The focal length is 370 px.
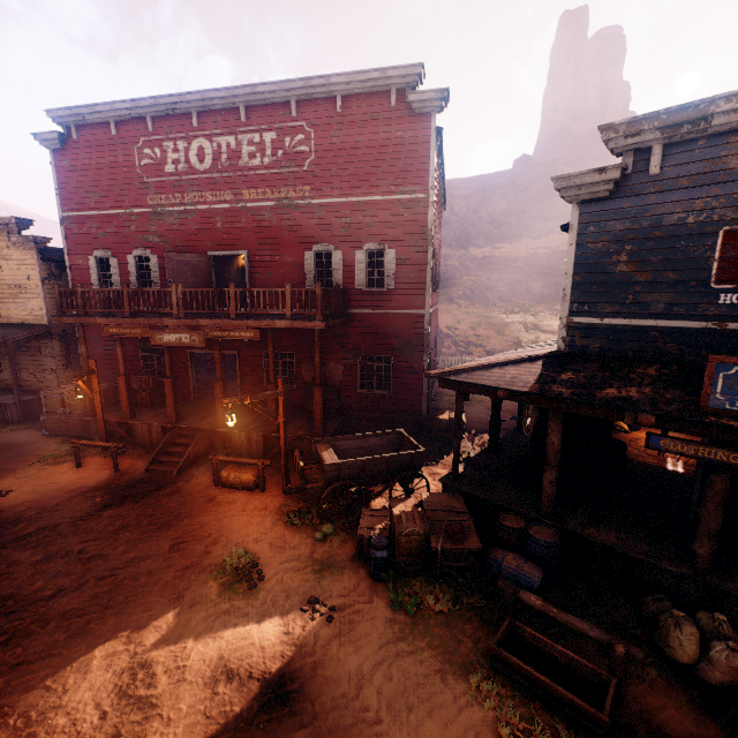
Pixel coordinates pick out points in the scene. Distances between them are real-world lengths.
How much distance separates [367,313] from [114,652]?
11268 millimetres

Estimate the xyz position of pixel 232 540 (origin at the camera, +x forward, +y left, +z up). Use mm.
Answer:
(8594, 3182, -3988)

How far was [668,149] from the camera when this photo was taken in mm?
7055

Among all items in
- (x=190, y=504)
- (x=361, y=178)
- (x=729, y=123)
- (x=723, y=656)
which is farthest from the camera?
(x=361, y=178)

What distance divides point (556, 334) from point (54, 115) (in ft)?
115

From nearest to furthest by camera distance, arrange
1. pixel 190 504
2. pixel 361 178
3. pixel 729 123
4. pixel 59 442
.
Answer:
pixel 729 123 < pixel 190 504 < pixel 361 178 < pixel 59 442

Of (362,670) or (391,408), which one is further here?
(391,408)

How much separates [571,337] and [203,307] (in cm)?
1328

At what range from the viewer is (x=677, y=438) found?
19.7ft

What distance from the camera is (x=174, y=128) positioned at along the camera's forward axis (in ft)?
46.8

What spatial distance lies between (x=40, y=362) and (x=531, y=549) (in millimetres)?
21938

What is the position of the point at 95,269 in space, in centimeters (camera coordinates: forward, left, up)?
(1614, 1198, 436)

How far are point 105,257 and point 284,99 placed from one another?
10.2 m

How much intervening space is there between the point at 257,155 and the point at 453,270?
40.7 metres

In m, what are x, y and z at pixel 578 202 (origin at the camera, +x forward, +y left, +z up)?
(8.13, -4.61, 3.67)

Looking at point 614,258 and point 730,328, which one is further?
point 614,258

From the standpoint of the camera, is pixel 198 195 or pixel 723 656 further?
pixel 198 195

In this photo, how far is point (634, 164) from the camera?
7.42 metres

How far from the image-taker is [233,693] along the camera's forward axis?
17.3 feet

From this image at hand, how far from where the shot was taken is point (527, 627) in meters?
5.75

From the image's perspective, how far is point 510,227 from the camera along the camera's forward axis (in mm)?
61469

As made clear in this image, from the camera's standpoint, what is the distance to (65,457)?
12.9 meters

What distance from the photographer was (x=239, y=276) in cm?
1909
